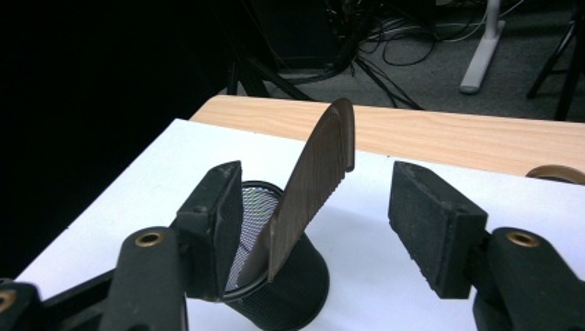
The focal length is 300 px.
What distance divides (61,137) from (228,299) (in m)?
1.146

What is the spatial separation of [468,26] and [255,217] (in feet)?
5.522

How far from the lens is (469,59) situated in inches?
52.23

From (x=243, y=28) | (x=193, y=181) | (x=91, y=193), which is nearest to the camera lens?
(x=193, y=181)

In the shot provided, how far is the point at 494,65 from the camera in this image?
4.111 feet

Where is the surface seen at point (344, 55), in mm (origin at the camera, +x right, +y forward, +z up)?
(273, 1557, 568)

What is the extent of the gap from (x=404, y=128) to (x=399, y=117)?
2.2cm

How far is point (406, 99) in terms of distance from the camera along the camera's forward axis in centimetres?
129.8

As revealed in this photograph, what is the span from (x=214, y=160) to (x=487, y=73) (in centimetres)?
128.0

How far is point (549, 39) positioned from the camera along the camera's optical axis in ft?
4.068

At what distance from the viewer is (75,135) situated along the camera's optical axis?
105.8 centimetres

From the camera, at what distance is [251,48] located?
58.14 inches

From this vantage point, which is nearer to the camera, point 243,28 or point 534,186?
point 534,186

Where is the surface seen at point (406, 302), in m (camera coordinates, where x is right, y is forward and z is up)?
(0.087, 0.228, -0.105)

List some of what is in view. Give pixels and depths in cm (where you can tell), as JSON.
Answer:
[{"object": "black mesh cup", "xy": [289, 283]}, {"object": "brown comb", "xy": [318, 171], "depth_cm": 10.3}]

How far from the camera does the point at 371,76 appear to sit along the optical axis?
4.785ft

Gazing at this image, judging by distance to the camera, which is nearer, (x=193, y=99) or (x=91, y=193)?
(x=91, y=193)

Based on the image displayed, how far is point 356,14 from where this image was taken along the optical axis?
1678 mm
